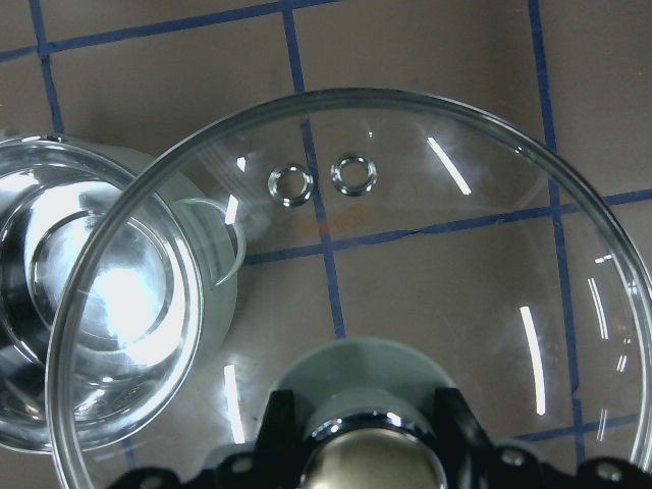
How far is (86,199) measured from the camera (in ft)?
1.36

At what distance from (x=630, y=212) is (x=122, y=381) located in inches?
20.23

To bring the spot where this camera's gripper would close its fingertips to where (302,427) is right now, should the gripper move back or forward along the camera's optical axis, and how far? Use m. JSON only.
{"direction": "back", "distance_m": 0.022}

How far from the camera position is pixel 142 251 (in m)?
0.44

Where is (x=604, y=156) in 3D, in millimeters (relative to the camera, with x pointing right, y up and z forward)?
(271, 85, 467)

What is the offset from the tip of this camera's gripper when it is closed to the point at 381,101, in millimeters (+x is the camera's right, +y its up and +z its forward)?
(8, 115, 24)

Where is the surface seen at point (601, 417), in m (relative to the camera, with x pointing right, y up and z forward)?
(0.285, -0.186, 0.496)

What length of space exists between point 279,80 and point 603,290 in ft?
1.28

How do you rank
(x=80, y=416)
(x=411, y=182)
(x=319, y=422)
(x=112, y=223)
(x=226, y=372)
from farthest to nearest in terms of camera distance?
1. (x=226, y=372)
2. (x=411, y=182)
3. (x=80, y=416)
4. (x=112, y=223)
5. (x=319, y=422)

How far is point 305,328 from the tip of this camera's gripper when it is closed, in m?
0.33

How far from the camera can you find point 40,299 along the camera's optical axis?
443 mm

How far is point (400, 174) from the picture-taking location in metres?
0.45

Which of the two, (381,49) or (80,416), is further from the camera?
(381,49)

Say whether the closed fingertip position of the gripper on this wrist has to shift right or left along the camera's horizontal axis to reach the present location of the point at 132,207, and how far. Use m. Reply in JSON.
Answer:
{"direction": "left", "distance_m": 0.089}

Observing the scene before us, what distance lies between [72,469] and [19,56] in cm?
43.4

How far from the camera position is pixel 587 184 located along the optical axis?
0.18m

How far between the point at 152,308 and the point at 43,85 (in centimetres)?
24.5

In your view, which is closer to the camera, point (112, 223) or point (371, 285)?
point (112, 223)

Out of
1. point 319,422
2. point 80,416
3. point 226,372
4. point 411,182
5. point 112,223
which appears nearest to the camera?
point 319,422

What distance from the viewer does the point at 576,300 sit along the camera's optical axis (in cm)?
48.2

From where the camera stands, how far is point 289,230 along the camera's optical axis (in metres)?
0.47

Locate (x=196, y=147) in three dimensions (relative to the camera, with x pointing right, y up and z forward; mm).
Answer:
(-53, 37, 185)

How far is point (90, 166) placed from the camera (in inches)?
13.70

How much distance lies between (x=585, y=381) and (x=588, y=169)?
22.0cm

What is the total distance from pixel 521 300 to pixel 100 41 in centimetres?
49.0

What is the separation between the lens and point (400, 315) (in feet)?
1.59
